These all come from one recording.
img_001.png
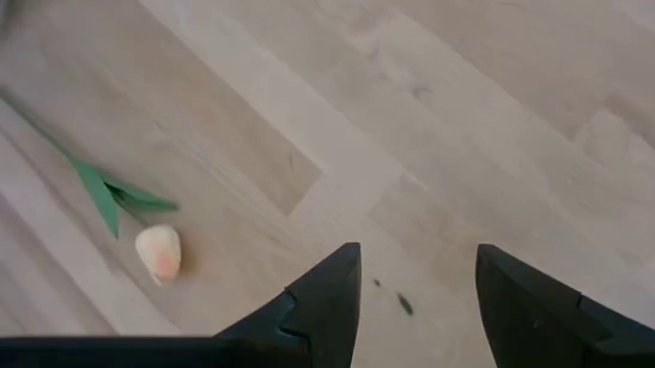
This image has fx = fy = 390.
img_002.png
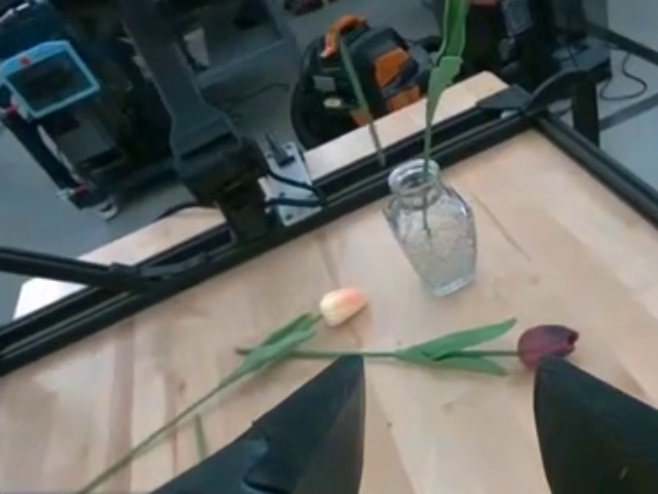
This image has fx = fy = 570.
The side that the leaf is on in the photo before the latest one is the left.
